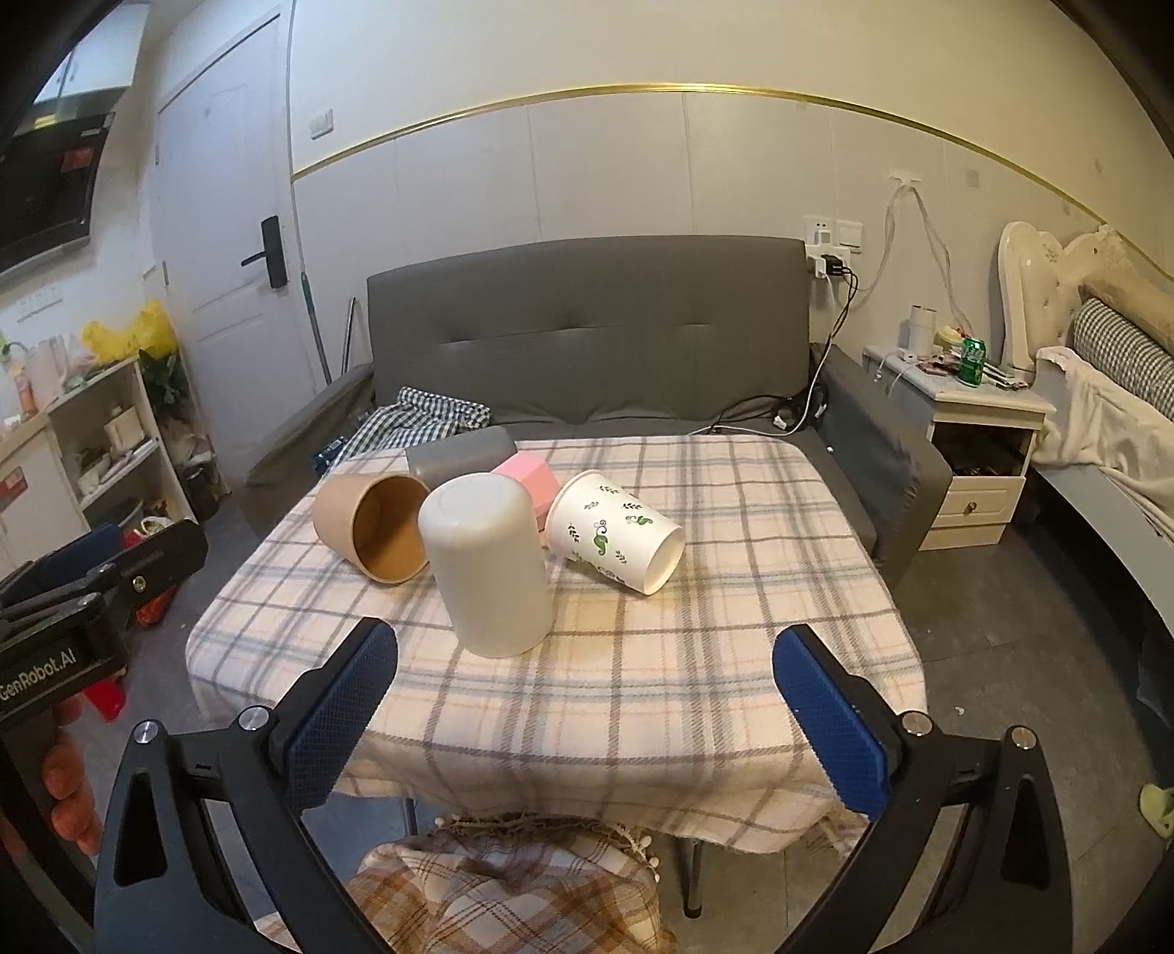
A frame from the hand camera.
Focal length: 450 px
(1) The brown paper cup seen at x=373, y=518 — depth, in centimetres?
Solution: 39.1 cm
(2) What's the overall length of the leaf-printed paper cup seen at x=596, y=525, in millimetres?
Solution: 99 mm
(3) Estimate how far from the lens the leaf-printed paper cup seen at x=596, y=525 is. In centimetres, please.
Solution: 30.3 cm
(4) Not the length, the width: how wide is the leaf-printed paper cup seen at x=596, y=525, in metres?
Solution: 0.055 m
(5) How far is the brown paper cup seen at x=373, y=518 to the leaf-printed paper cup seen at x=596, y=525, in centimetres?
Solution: 22.5 cm
